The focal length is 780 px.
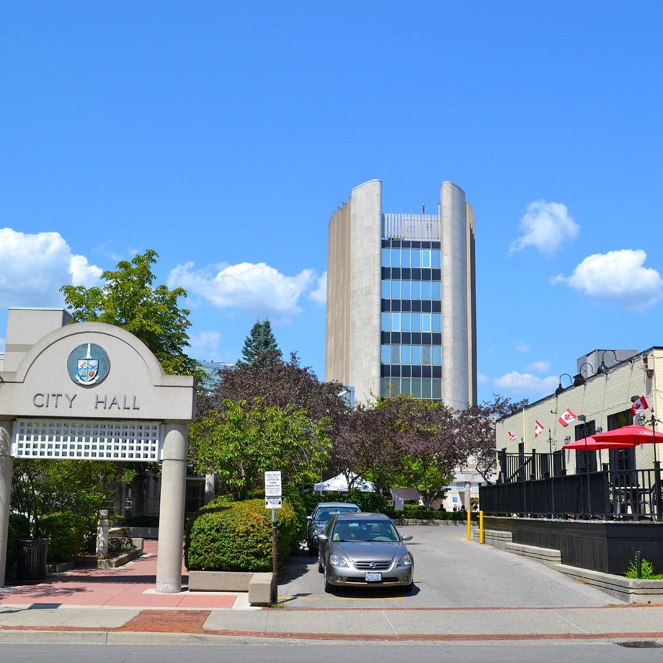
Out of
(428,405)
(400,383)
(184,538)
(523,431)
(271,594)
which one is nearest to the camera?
(271,594)

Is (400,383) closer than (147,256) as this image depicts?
No

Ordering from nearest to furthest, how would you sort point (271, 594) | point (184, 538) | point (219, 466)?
point (271, 594) → point (184, 538) → point (219, 466)

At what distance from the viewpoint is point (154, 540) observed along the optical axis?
104 feet

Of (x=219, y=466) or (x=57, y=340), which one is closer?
(x=57, y=340)

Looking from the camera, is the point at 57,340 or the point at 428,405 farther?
the point at 428,405

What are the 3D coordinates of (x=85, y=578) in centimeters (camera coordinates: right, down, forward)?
(-544, 545, 1730)

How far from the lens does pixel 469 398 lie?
7869 centimetres

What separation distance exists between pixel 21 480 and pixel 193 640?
9.46m

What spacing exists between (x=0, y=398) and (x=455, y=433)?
33939mm

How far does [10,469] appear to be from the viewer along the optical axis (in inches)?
618

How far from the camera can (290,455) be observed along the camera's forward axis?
2347 centimetres

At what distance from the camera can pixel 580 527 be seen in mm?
16969

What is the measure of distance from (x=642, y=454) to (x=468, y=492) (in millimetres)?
33836

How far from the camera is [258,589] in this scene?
13.6 metres

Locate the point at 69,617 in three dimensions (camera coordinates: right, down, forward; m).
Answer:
(-4.13, 4.51, 12.37)

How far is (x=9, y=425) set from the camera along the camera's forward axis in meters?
15.6

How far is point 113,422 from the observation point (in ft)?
51.8

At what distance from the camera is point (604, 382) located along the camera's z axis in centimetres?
2344

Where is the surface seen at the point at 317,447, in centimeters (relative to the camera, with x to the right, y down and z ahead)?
(-43, 357, 2417)

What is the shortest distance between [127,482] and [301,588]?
2196 cm

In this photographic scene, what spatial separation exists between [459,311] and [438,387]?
7.99 meters

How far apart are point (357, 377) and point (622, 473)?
204 ft
